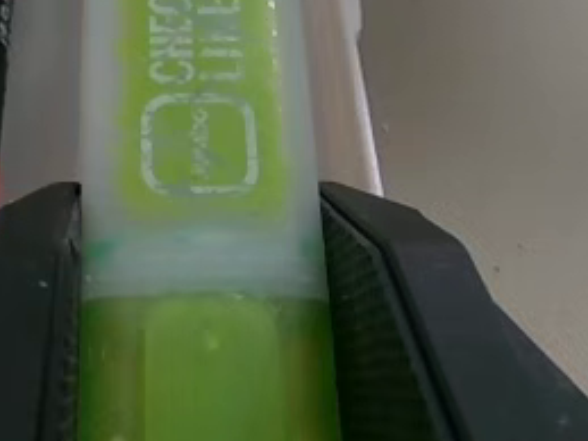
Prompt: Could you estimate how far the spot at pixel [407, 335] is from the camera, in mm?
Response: roughly 72 mm

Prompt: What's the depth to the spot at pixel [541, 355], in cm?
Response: roughly 7.0 cm

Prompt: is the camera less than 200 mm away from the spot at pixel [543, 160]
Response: yes

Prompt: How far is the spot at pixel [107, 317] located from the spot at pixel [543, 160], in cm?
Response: roughly 8.2 cm

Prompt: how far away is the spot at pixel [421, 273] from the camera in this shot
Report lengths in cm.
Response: roughly 7.7 cm

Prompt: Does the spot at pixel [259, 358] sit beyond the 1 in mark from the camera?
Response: yes

